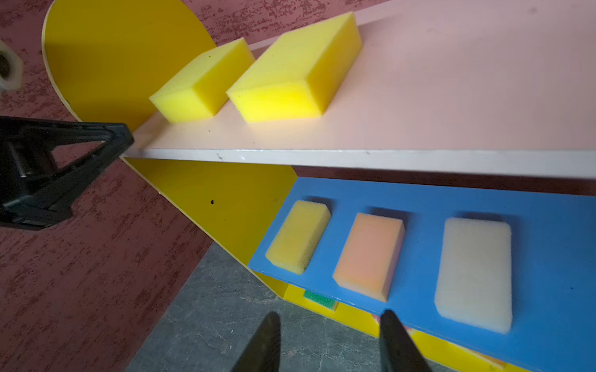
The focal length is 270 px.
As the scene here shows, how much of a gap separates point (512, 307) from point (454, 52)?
0.267 meters

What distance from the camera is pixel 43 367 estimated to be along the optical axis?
61.6 cm

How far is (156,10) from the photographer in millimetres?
349

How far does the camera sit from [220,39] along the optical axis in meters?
0.540

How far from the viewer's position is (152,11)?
0.345 metres

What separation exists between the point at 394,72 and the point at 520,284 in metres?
0.275

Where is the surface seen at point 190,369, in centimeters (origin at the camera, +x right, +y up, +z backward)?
(-21.6, -35.0, -58.4)

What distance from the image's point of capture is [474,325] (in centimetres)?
27.0

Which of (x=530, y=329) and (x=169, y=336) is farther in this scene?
(x=169, y=336)

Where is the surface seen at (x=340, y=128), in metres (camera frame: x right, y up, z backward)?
(0.025, 0.031, -0.150)

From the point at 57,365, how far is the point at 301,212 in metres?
0.621

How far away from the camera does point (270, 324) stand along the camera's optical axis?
0.290 ft

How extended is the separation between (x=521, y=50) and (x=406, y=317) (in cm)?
28.6

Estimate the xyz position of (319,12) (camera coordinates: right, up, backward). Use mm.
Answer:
(35, 247, -392)

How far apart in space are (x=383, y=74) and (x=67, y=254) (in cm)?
74.2

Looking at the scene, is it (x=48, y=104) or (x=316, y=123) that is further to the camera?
(x=48, y=104)

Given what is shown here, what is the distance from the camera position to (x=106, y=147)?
24.2 cm

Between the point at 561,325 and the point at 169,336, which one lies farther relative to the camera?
the point at 169,336

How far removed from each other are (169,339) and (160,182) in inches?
18.09

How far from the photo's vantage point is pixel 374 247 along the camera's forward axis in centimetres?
35.5

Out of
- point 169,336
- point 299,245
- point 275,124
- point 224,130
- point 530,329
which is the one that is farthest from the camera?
point 169,336

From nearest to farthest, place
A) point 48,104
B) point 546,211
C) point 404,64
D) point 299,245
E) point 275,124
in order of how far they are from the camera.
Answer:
point 404,64 → point 275,124 → point 546,211 → point 299,245 → point 48,104

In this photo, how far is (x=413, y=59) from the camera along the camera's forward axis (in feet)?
0.530
